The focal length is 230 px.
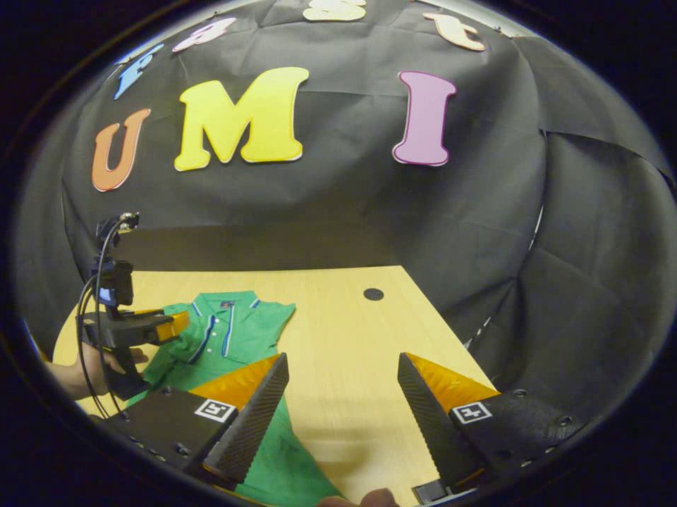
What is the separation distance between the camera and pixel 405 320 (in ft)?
1.559

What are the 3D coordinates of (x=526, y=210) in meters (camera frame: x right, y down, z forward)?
(0.575, -0.155, 0.500)

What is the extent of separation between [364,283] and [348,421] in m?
0.417

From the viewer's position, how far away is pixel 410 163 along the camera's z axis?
0.488 meters

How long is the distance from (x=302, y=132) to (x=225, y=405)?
53.7 centimetres

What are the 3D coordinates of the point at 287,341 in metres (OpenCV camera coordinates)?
(-0.102, 0.196, 0.407)

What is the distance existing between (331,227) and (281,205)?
0.472 ft

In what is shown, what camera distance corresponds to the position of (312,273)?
0.651 meters

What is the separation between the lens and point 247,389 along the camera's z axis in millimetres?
90

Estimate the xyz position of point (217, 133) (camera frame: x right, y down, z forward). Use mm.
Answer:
(-295, -331, 412)

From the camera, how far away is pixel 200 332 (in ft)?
1.252

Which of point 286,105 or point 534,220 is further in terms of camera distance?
point 534,220

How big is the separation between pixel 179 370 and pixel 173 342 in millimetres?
70

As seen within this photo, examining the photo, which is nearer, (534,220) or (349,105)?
(349,105)

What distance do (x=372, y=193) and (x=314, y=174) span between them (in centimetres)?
15.2

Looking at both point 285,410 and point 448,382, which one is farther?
point 285,410

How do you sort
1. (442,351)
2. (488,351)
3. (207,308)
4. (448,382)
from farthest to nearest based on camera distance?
(488,351), (207,308), (442,351), (448,382)

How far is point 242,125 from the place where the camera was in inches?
16.23

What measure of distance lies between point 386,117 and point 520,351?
87.3cm

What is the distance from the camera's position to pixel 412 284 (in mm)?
611

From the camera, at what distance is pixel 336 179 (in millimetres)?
502

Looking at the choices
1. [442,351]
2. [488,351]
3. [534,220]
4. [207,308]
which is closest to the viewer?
[442,351]

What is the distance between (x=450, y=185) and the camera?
52.7cm
